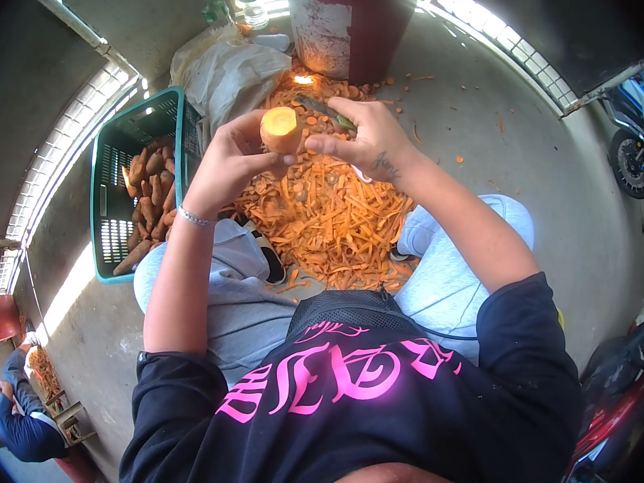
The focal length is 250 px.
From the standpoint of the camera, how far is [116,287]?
2.494 feet

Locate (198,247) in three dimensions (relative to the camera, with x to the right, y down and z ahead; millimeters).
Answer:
(-134, 7, 245)

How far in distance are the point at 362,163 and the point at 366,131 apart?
0.116 feet

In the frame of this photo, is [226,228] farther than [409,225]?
No

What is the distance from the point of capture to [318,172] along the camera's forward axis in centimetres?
64.1

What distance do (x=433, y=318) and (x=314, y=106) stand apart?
0.352 meters

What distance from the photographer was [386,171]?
24.8cm

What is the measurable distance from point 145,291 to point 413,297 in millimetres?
439

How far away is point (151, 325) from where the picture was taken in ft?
0.804

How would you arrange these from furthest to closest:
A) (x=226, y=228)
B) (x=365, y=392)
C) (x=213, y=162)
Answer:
(x=226, y=228), (x=213, y=162), (x=365, y=392)

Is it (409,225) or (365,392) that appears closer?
(365,392)

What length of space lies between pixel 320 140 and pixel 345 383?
0.745ft

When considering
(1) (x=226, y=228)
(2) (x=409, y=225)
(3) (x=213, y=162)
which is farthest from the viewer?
(2) (x=409, y=225)

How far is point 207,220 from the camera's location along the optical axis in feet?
0.813

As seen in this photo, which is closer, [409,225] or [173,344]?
[173,344]

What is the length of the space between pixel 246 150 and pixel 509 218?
38.9cm

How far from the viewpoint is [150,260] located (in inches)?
12.56

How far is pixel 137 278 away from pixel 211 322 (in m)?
0.144

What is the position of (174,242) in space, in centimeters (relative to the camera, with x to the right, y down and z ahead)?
(-16.2, 0.2, 23.9)

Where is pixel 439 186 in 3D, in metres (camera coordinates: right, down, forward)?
(0.130, -0.060, 0.247)

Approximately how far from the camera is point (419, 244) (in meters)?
0.597

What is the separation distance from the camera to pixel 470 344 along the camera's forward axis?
12.89 inches

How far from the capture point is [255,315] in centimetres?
38.0
